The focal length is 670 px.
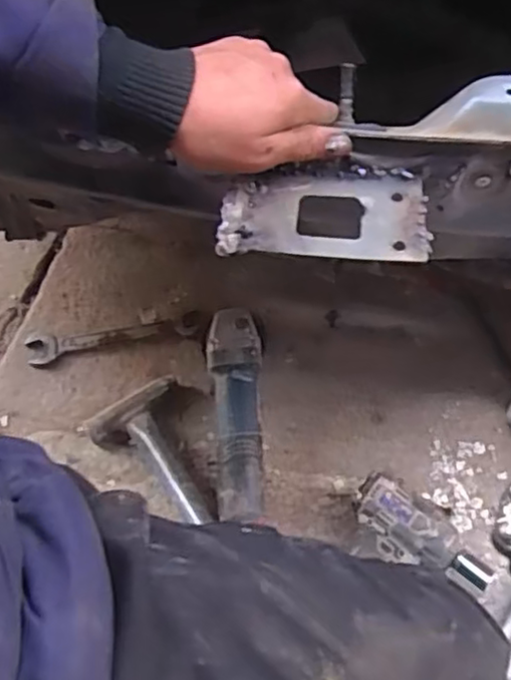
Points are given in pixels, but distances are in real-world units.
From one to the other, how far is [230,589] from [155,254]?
657mm

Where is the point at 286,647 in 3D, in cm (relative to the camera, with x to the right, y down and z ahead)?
(2.4, 19.1, 48.5)

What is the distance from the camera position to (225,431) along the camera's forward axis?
0.867m

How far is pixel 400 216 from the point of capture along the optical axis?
448 millimetres

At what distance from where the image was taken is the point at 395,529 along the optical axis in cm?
79.0

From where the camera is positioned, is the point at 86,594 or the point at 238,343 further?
the point at 238,343

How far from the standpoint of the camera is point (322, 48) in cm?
101.2

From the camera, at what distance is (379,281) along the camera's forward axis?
3.350 feet

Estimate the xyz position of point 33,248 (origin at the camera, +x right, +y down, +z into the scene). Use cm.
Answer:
(-34.2, -15.2, 109.1)

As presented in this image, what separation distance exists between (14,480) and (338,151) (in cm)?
31.0

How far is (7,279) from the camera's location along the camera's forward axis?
1.074 metres

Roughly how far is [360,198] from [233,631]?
29.6 cm

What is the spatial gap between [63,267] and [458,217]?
709 mm

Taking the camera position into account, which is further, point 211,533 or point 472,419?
point 472,419

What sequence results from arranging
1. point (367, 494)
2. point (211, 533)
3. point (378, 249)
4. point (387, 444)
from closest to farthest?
point (378, 249) < point (211, 533) < point (367, 494) < point (387, 444)

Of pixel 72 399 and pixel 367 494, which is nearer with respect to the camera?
pixel 367 494

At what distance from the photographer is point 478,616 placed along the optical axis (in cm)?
52.3

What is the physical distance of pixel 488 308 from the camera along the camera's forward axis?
3.169 feet

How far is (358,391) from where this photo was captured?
3.095ft

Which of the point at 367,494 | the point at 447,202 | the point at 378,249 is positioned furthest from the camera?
the point at 367,494

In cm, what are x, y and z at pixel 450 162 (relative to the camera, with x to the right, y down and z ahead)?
(14.4, -13.0, 46.8)

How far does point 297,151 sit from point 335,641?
1.066 feet

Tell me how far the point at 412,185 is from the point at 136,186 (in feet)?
0.742
